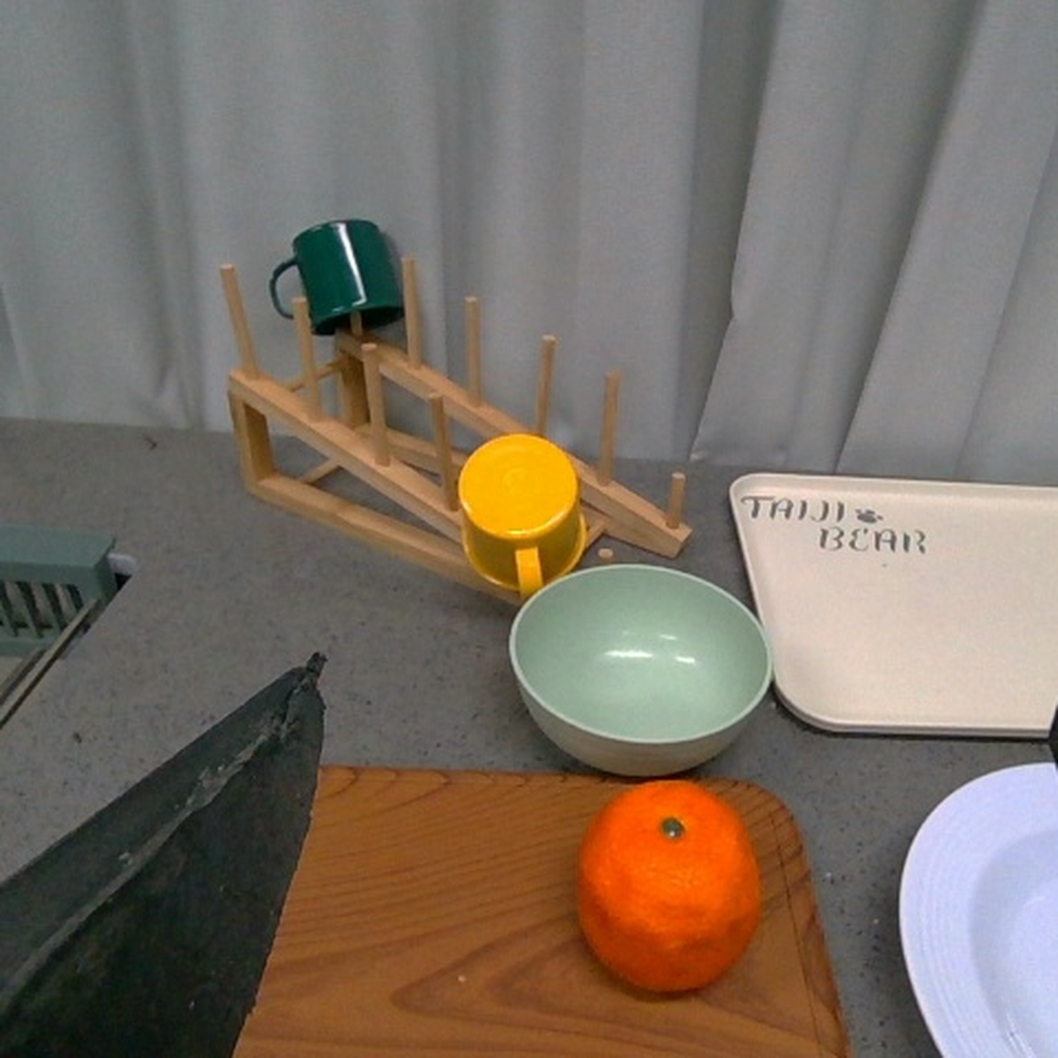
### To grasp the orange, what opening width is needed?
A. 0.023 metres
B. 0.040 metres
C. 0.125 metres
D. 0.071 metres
D. 0.071 metres

